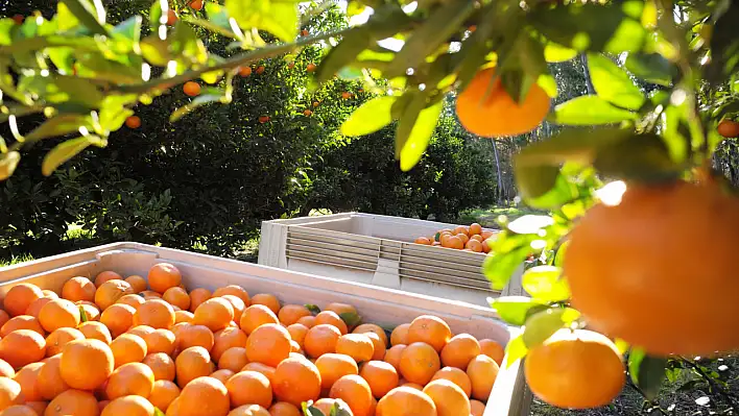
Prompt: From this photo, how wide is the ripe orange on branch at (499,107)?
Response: about 2.8 inches

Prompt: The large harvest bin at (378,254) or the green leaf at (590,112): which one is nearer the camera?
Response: the green leaf

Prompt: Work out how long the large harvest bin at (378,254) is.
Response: about 40.9 inches

